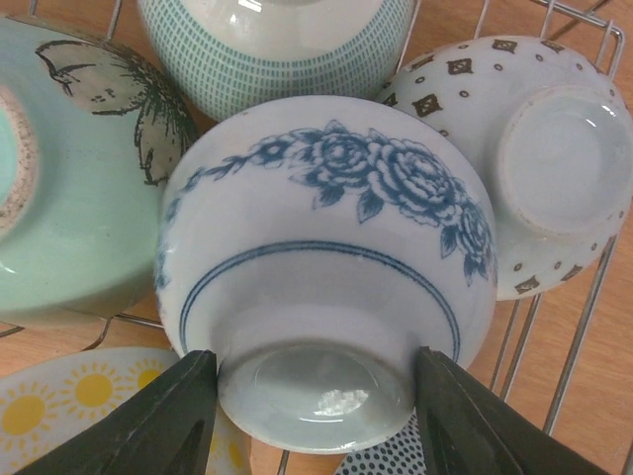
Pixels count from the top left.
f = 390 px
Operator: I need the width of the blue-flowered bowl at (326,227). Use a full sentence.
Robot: The blue-flowered bowl at (326,227) is roughly 9.5 cm across.
